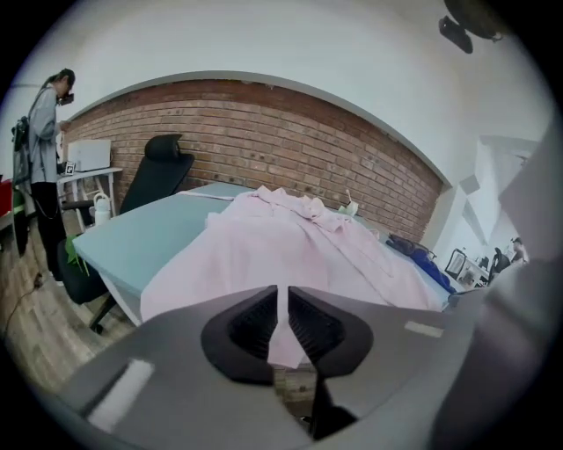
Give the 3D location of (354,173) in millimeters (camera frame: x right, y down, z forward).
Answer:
(521, -351, 830)

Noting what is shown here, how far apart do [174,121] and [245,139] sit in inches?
21.66

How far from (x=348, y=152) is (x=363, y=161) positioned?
13.6 cm

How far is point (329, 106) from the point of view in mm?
660

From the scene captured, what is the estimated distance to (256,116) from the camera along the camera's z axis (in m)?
0.673

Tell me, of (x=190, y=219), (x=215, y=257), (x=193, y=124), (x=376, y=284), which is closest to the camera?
(x=215, y=257)

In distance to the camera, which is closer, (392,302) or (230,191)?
(392,302)

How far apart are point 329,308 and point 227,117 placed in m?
0.993

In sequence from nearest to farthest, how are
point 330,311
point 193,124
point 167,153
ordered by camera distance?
point 330,311 → point 167,153 → point 193,124

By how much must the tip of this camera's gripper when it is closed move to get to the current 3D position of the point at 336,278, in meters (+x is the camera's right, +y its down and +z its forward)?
(0.093, 0.046, 0.110)

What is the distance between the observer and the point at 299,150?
2.513 feet

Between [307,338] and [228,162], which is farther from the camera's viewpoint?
[228,162]

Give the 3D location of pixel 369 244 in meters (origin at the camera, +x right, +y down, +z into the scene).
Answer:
(0.298, 0.072, 0.392)

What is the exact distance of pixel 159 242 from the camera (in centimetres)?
19.1

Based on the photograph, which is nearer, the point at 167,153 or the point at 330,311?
the point at 330,311

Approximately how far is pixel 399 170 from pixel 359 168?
41.8 centimetres

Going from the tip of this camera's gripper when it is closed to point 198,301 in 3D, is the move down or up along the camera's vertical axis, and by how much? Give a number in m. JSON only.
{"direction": "down", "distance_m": 0.037}

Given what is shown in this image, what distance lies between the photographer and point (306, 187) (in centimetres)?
85.6

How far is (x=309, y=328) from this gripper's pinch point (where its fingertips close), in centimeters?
4.1

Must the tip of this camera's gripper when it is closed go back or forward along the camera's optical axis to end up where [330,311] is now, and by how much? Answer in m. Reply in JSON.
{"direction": "back", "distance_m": 0.046}

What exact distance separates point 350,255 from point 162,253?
1.285ft

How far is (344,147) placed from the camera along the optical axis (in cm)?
76.3

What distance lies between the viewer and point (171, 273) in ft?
0.438

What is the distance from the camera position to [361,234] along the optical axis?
0.458 meters

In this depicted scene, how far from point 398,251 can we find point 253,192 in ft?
2.253

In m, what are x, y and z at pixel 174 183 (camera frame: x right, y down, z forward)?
(-0.550, -0.209, 0.565)

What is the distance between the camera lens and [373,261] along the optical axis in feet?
0.978
